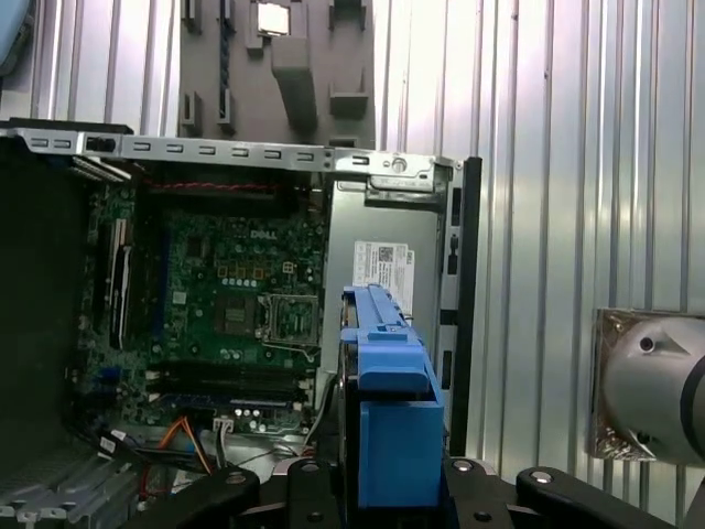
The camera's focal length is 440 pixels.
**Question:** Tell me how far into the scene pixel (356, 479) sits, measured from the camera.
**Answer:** 0.111 m.

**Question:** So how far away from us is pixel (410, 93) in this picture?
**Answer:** 0.480 m.

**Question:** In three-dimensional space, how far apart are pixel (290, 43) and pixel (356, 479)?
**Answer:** 0.314 m.

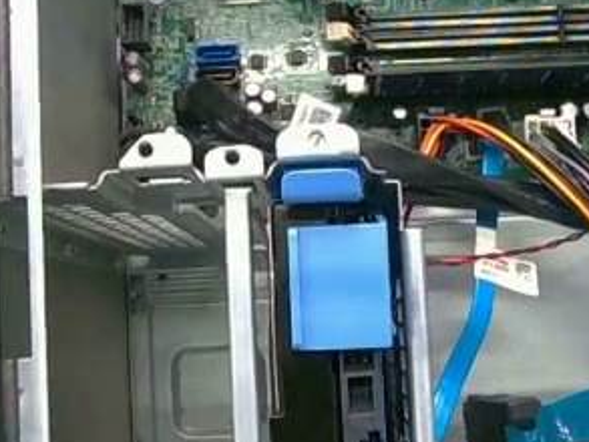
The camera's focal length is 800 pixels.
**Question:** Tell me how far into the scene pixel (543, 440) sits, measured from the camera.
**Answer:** 0.191 m.

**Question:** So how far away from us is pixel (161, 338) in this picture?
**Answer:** 0.322 m.

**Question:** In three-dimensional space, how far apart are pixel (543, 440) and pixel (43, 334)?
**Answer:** 0.120 m.

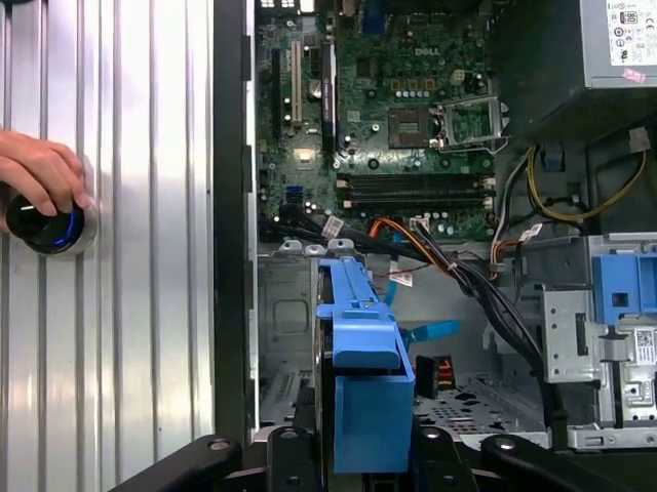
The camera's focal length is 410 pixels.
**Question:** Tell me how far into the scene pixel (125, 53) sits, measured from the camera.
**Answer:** 0.448 m.

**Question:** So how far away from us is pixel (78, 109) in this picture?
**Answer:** 0.443 m.

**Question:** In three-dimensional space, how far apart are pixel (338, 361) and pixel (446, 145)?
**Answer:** 0.364 m.

